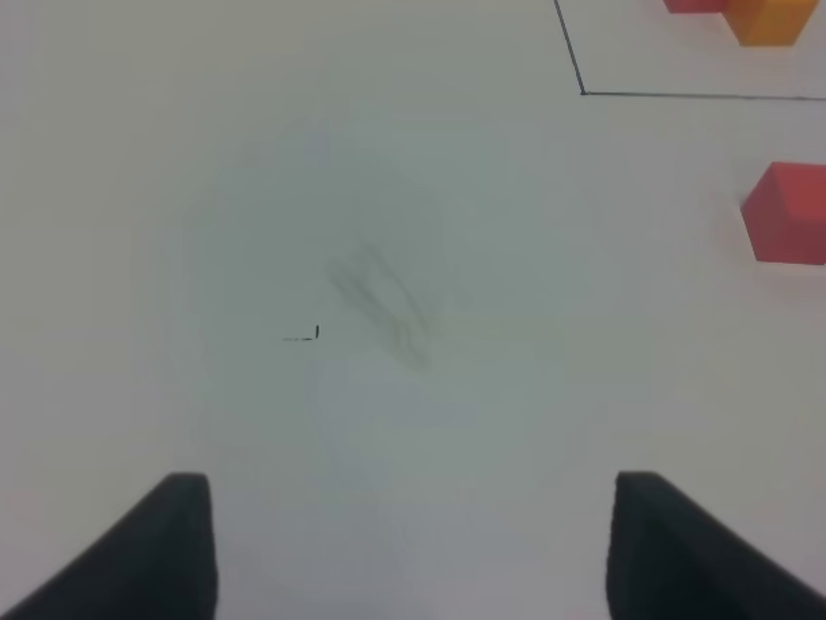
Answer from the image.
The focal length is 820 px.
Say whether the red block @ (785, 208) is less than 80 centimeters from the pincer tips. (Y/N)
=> Y
